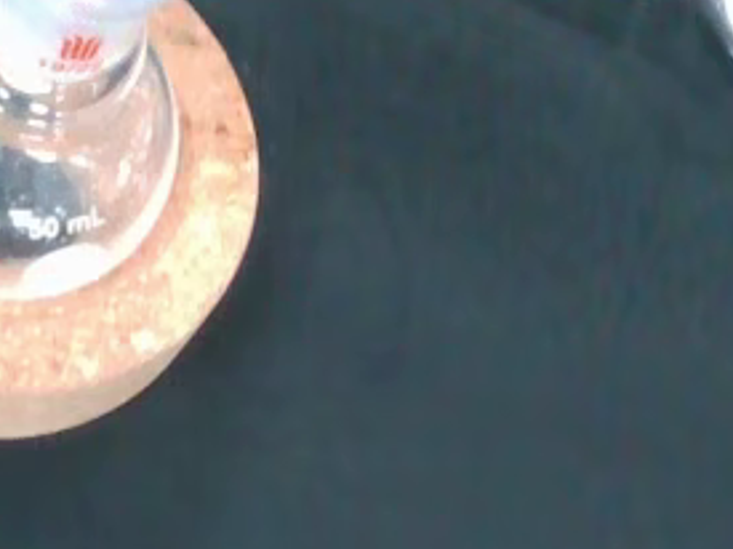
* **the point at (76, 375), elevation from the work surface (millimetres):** 27
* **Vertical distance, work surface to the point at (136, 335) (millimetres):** 28
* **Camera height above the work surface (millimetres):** 255
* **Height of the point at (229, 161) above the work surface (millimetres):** 28
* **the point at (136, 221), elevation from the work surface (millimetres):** 32
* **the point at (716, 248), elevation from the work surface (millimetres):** 0
